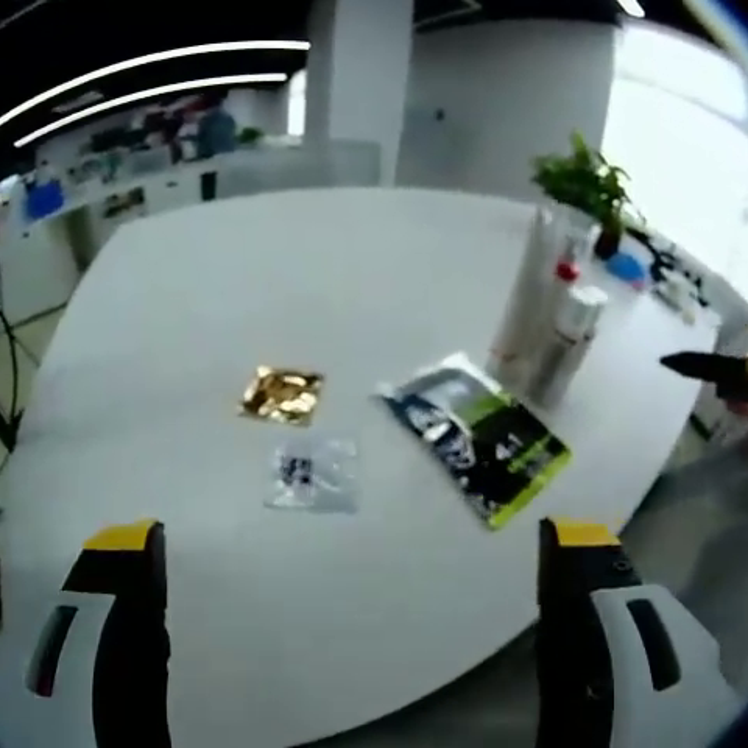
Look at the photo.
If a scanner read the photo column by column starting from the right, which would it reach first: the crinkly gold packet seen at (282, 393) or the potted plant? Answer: The potted plant
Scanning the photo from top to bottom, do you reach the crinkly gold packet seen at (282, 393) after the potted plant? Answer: Yes
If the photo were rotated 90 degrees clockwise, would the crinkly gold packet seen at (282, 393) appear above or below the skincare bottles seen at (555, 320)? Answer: Above
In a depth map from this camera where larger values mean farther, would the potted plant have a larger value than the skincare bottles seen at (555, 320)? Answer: Yes
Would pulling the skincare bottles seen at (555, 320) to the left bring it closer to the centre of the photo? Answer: Yes
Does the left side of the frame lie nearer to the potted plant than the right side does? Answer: No
